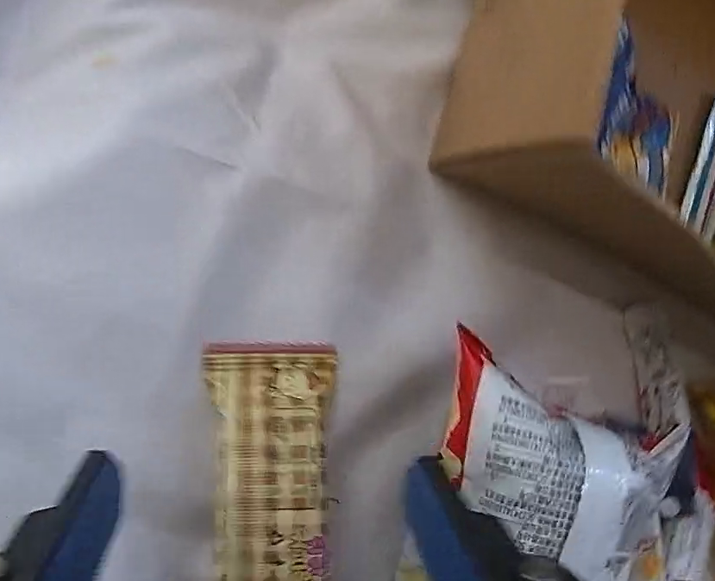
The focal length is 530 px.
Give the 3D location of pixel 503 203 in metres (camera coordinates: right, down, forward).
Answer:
(0.055, -0.032, 0.190)

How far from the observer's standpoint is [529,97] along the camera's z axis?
12.9 cm

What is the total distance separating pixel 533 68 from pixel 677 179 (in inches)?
5.48

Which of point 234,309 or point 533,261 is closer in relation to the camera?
point 234,309

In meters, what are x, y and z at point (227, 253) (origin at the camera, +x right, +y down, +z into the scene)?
(-0.037, -0.011, 0.149)

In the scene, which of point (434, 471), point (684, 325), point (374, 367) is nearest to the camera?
point (434, 471)

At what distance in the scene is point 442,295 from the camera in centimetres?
17.5

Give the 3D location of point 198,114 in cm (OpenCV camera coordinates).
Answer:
(-4.9, -5.7, 15.7)

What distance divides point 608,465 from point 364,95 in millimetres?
144

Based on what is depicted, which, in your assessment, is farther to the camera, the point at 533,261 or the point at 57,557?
the point at 533,261

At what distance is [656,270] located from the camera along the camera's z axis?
0.588ft

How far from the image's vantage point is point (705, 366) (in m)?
0.222

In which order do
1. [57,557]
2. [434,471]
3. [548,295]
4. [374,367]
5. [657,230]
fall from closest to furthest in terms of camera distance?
[57,557]
[434,471]
[657,230]
[374,367]
[548,295]

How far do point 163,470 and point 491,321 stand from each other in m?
0.116

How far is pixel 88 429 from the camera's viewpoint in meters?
0.126

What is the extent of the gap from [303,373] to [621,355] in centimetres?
13.6

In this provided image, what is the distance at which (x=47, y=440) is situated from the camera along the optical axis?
0.397 ft

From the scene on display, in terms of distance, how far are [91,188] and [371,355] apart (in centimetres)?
9.7

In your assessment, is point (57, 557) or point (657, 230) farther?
point (657, 230)

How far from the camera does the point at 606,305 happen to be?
0.202 meters

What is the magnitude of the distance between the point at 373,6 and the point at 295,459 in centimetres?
17.5

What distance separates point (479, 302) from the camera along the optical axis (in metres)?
0.180

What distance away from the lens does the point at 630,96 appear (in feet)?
0.522
